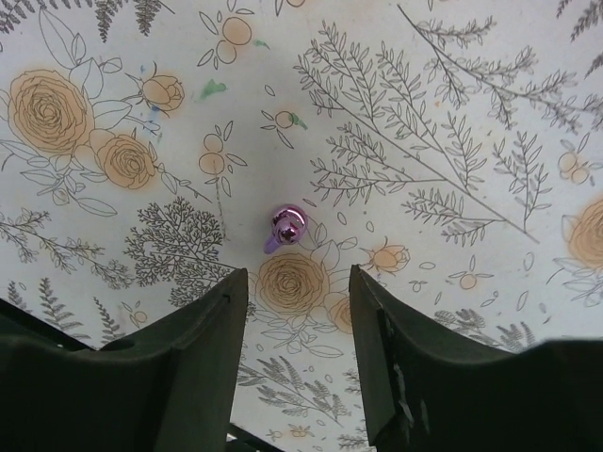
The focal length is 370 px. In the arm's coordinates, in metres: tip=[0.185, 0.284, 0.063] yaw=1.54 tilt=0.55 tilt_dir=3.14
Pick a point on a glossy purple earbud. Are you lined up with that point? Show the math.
Glossy purple earbud: pixel (289, 220)
Spot straight below the gripper: (301, 236)
Gap right in the image ≈ -0.005 m
Gap up in the image ≈ 0.014 m
Image right, in the arm's axes = (cos(yaw), sin(yaw)) = (cos(1.54), sin(1.54)) = (0.031, 1.000)
Image up, in the arm's axes = (-sin(yaw), cos(yaw)) = (-1.000, 0.031)
Move = gap right × image right + gap up × image up = -0.005 × (0.031, 1.000) + 0.014 × (-1.000, 0.031) = (-0.014, -0.005) m
Goal = tip + move = (0.185, 0.284) + (-0.014, -0.005) = (0.171, 0.279) m
Distance to move = √((-0.014)² + (-0.005)²) = 0.015 m
Lined up (within 0.02 m)? 0.015 < 0.02, so yes
